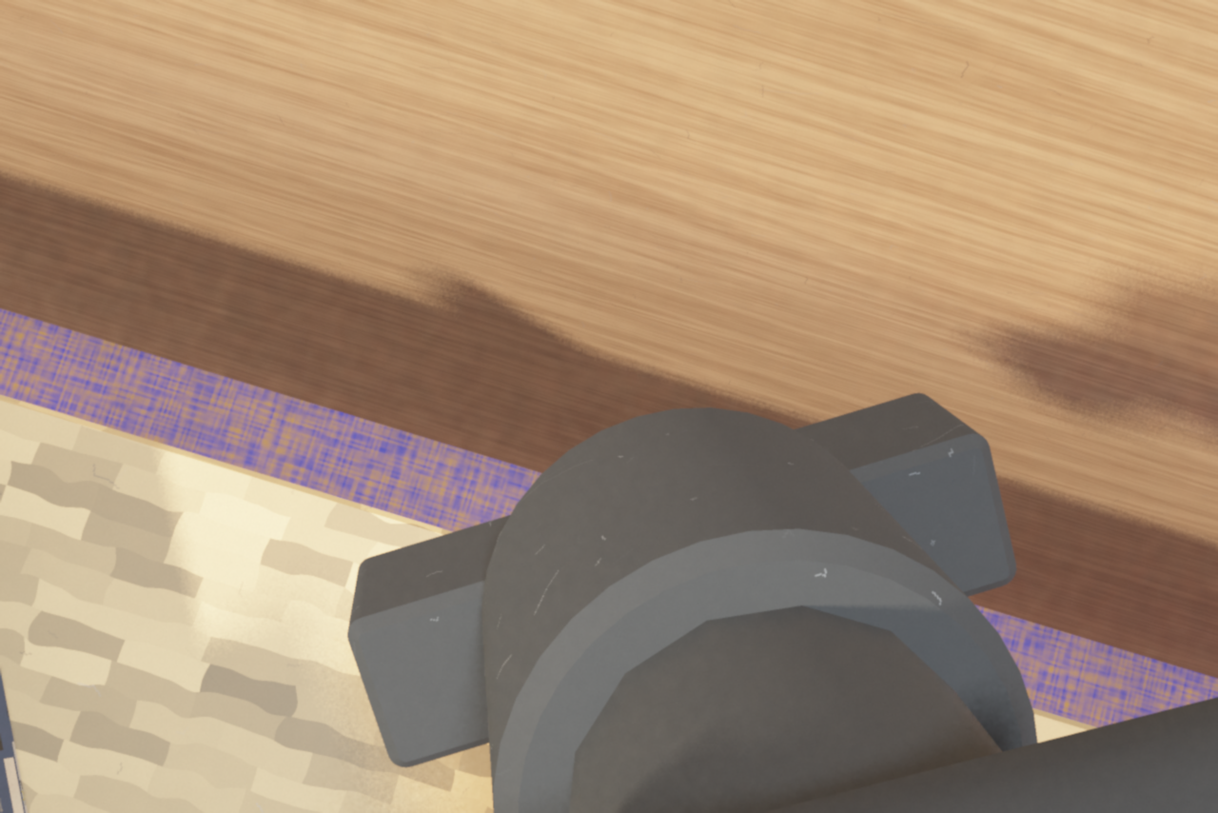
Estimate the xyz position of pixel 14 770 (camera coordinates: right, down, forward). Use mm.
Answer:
(-190, 116, 493)

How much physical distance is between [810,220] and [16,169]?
442mm

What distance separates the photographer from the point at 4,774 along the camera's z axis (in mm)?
482

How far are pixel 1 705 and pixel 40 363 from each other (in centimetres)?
81.6

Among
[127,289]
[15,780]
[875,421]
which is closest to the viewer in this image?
[875,421]

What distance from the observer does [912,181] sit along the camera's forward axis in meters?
0.434

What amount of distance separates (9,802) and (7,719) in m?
0.029

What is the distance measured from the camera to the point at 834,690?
0.165 meters

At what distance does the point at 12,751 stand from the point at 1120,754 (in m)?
0.444

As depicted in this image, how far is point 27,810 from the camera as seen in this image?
49.5 cm

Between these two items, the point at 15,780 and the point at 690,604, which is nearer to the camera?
the point at 690,604

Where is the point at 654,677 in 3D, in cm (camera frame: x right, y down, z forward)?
(0.5, 3.2, 18.3)

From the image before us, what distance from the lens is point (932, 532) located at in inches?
10.42

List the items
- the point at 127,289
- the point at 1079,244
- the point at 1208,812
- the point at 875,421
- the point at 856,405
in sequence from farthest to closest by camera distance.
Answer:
the point at 127,289 → the point at 856,405 → the point at 1079,244 → the point at 875,421 → the point at 1208,812

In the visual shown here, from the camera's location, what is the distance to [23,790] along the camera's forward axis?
496mm

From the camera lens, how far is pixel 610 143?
18.71 inches

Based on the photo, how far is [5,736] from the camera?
491 mm

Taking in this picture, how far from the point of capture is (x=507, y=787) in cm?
19.2

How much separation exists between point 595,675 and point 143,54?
40.1 centimetres

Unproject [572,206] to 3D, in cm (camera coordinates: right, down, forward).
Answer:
(-1.3, -7.1, 54.8)

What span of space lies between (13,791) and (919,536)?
0.343 m

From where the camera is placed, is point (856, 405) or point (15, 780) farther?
point (856, 405)

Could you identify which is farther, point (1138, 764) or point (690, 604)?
point (690, 604)
